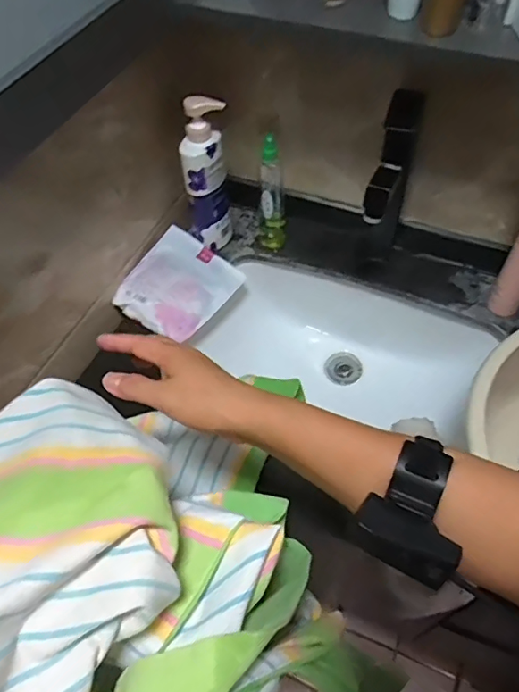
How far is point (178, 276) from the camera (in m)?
0.843
